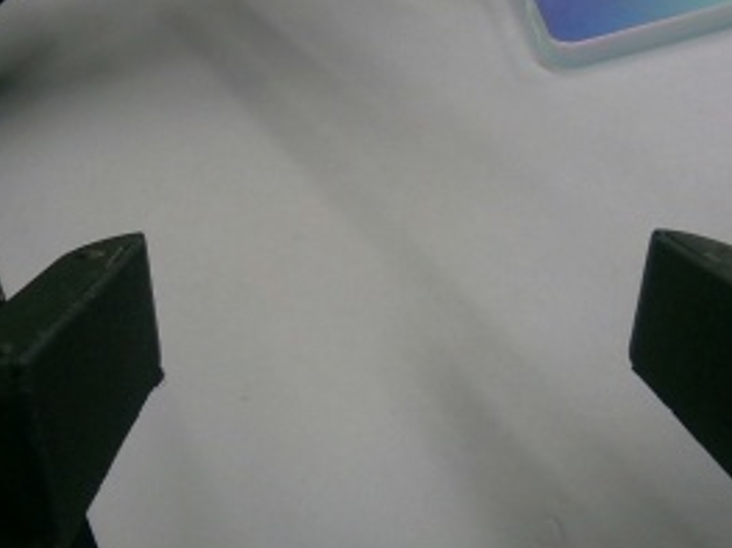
At what distance from the camera does point column 502, row 268 appear? Give it in millimetres.
Answer:
Point column 502, row 268 lies at roughly 188 millimetres from the camera.
what is the distance from camera to point column 424, row 112 minus the distance to point column 399, row 351
Give it in millimetres.
Answer:
Point column 424, row 112 is more remote from the camera than point column 399, row 351 by 56 millimetres.
Camera distance of point column 686, row 12? Give it in millimetres.
Answer:
The range from the camera to point column 686, row 12 is 230 millimetres.
closer to camera: point column 622, row 23 or point column 313, row 324?
Answer:
Weighing point column 622, row 23 against point column 313, row 324 for camera distance, the nearer is point column 313, row 324.
From where this photo was taken, how far away is point column 232, row 112? Give it in millimetres.
Answer:
The picture puts point column 232, row 112 at a depth of 267 millimetres.
How far do you reckon point column 232, row 112 is from point column 424, row 112? Give it in millimetres.
Answer:
The estimated distance from point column 424, row 112 to point column 232, row 112 is 88 millimetres.
Could you tell me how far apart point column 313, row 324 and point column 502, row 268 really are? Give it in millimetres.
Answer:
Straight-line distance, point column 313, row 324 to point column 502, row 268: 62 millimetres.
